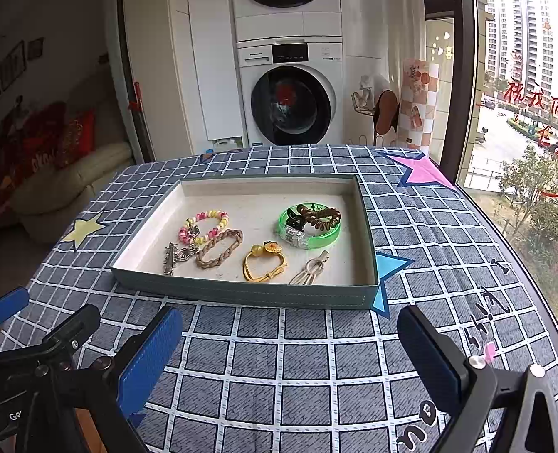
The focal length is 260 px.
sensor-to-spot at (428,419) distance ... 5.0 inches
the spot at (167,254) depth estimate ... 11.8 inches
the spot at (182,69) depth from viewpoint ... 41.8 inches
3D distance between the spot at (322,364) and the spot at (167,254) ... 8.9 inches
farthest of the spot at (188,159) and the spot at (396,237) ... The spot at (188,159)
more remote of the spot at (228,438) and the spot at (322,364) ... The spot at (322,364)
